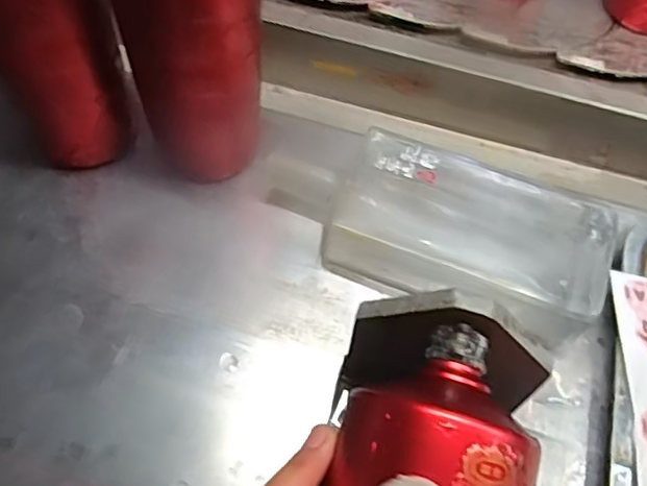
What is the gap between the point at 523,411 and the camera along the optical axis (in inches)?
15.19

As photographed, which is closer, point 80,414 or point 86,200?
point 80,414

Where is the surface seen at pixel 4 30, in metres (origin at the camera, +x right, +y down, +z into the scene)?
(-0.193, -0.128, 0.384)

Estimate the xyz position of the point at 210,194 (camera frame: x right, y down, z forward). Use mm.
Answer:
(-82, -35, 460)

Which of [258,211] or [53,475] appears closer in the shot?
[53,475]

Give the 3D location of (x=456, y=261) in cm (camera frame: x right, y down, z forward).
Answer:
(8.5, 1.2, 39.8)

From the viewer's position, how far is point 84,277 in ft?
1.379

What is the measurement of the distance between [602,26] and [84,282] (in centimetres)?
45.6

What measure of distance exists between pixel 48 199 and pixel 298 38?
0.748 ft

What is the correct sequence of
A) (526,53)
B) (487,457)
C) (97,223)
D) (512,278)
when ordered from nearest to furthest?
1. (487,457)
2. (512,278)
3. (97,223)
4. (526,53)

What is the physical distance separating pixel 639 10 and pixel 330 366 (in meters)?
0.384

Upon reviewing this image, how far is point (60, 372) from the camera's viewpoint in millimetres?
386

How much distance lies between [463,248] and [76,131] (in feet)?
0.930

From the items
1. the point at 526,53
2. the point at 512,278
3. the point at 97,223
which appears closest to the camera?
the point at 512,278

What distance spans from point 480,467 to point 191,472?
0.190 metres

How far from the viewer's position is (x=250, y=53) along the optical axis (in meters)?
0.390

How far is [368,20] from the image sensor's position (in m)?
0.515

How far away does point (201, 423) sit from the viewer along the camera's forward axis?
37.4 cm

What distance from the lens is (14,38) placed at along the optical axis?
0.391 m

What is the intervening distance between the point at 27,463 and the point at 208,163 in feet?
0.730

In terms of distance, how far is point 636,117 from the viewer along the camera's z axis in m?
0.477

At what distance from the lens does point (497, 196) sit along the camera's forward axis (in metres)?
0.413

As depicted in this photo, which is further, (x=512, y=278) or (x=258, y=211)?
(x=258, y=211)
